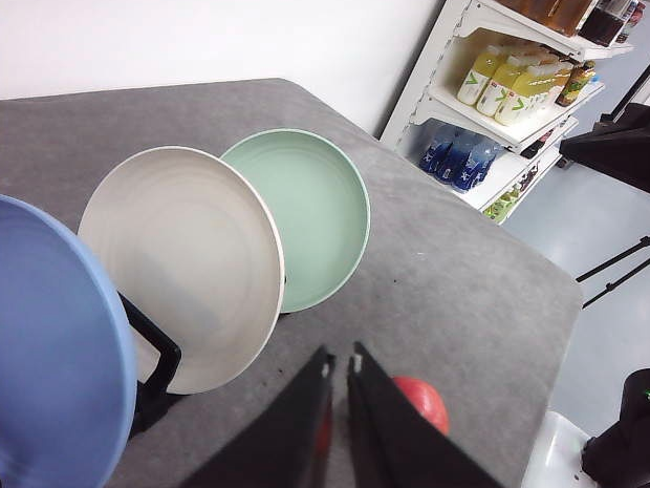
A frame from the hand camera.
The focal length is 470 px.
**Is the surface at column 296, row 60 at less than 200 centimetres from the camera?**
Yes

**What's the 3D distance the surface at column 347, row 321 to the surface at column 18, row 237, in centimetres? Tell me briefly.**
approx 37 centimetres

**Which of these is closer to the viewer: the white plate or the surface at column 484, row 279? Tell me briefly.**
It looks like the white plate is nearer.

